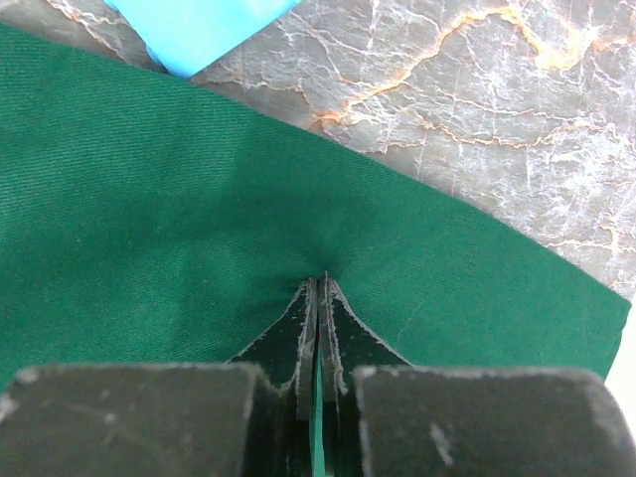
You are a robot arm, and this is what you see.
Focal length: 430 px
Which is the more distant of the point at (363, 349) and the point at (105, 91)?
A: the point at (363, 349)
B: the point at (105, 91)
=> B
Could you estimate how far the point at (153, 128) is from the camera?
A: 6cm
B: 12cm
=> B
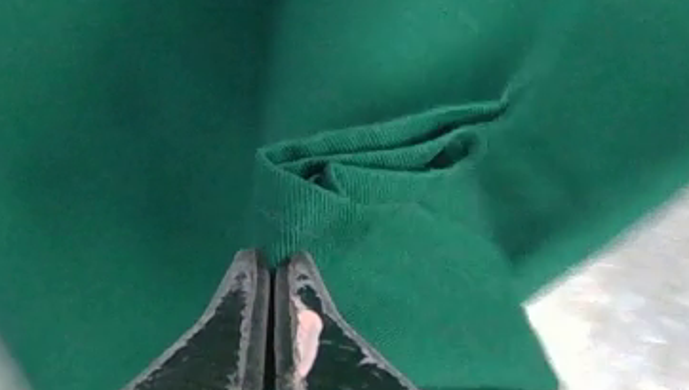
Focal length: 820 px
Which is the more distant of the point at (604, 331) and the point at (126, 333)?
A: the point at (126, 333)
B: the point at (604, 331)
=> B
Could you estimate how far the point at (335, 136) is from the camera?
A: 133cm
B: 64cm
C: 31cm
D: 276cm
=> C
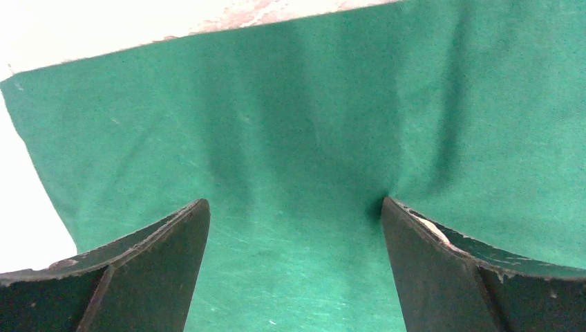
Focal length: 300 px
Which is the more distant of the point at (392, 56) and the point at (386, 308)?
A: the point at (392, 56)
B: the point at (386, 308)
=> B
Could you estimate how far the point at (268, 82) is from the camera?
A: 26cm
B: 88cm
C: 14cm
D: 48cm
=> C
